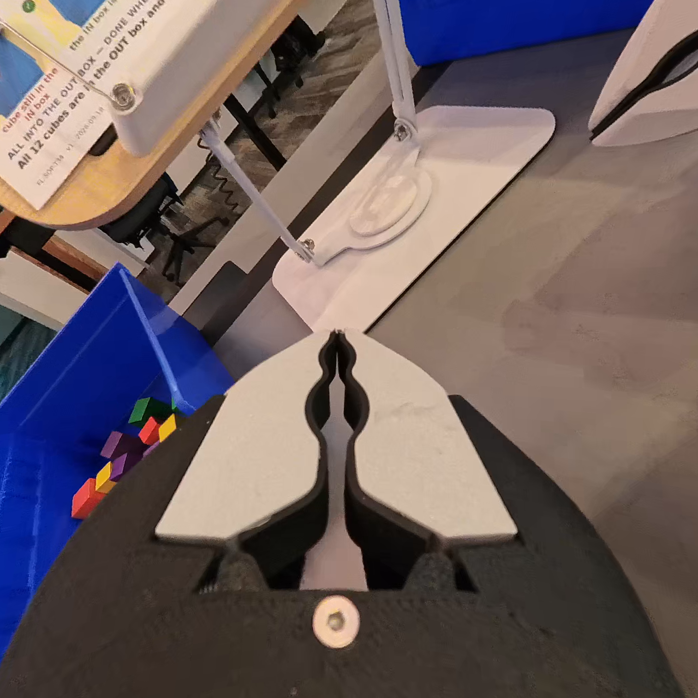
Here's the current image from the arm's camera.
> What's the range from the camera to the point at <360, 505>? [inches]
2.7 in.
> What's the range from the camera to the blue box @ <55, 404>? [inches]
14.7 in.
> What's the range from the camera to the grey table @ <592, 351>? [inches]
6.9 in.
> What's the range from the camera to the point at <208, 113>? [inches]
7.5 in.
